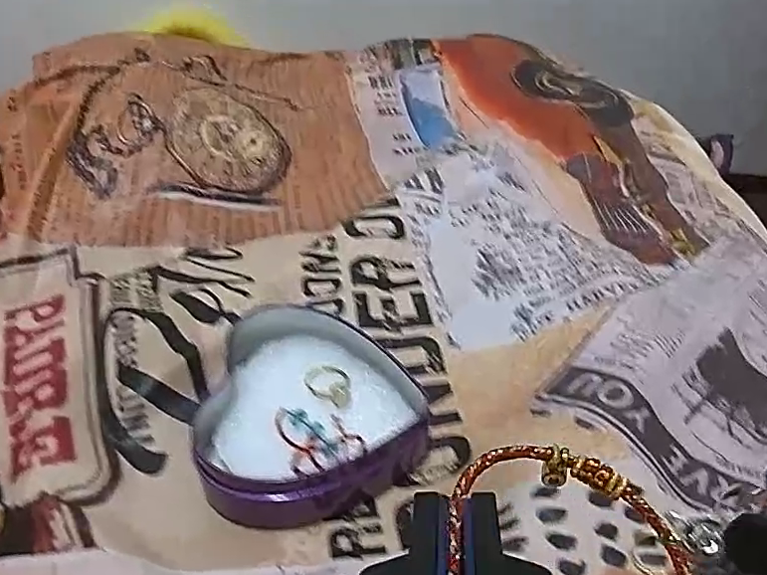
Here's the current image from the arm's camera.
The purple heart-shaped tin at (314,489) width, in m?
0.092 m

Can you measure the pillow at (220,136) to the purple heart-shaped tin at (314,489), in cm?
42.8 cm

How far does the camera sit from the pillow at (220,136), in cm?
52.2 cm

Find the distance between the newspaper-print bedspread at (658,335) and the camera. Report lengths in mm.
308 mm

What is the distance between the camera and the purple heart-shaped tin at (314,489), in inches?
9.0 in

